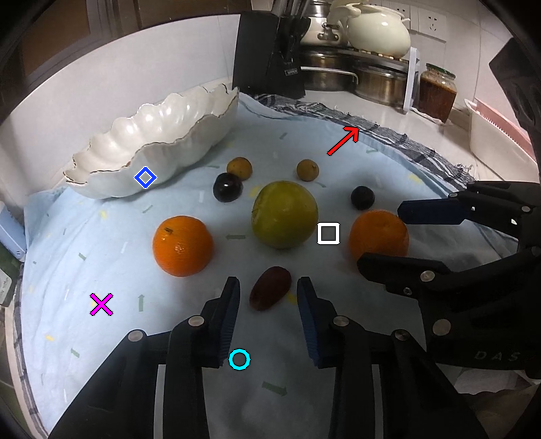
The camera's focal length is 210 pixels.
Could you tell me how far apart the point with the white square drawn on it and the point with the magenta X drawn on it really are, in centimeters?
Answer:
20.2 centimeters
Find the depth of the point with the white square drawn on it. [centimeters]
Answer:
15.5 centimeters
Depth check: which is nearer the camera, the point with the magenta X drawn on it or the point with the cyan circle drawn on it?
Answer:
the point with the cyan circle drawn on it
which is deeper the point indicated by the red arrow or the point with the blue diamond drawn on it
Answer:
the point indicated by the red arrow
